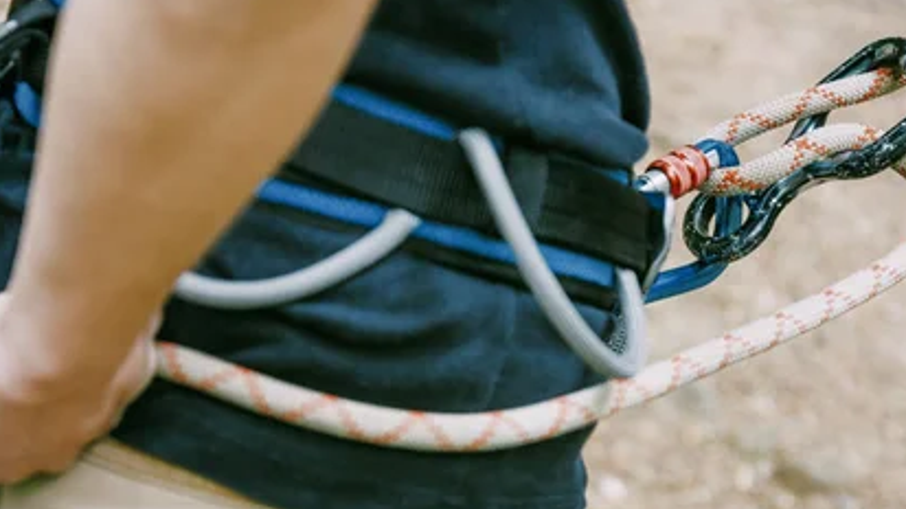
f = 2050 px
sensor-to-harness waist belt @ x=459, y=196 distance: 80.9 cm.
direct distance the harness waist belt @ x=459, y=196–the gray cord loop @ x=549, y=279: 4.8 cm.
